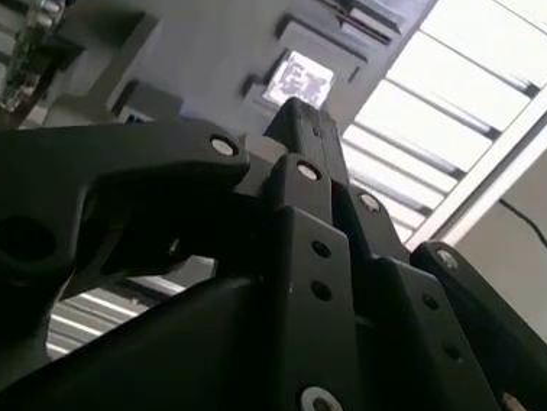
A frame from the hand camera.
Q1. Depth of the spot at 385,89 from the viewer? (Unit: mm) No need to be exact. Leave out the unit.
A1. 378

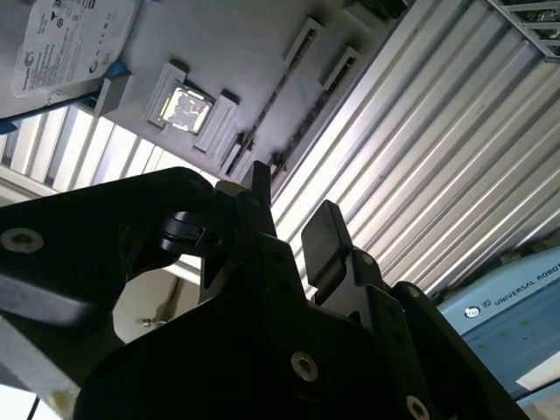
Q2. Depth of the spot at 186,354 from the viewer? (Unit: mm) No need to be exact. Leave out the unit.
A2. 64

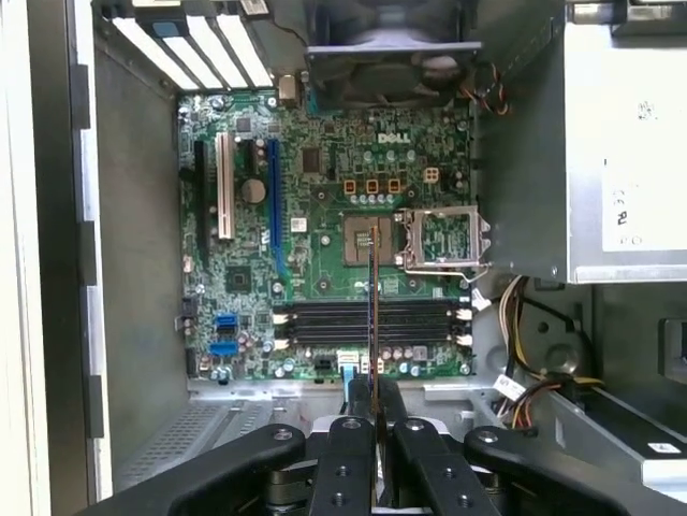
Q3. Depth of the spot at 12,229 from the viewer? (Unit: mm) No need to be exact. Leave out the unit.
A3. 368

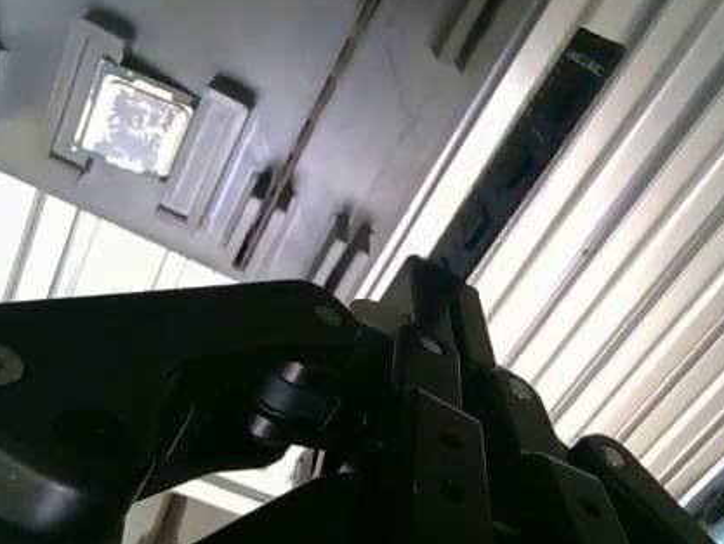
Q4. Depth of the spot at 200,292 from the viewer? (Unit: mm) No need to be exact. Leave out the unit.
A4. 101

